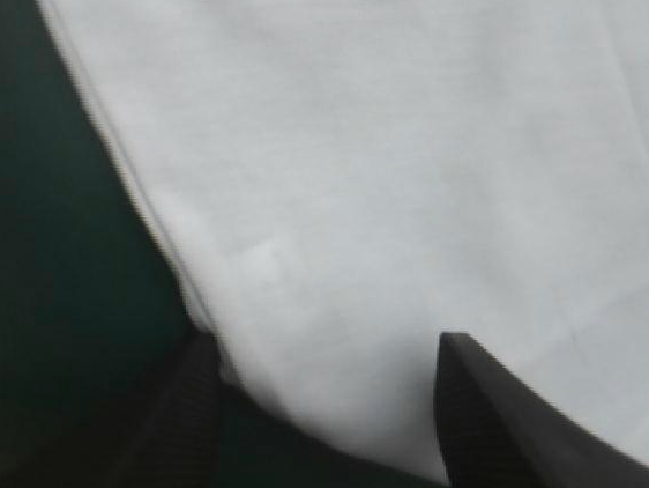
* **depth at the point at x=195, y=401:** 0.10 meters
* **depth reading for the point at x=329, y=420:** 0.14 meters
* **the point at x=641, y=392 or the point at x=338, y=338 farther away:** the point at x=641, y=392
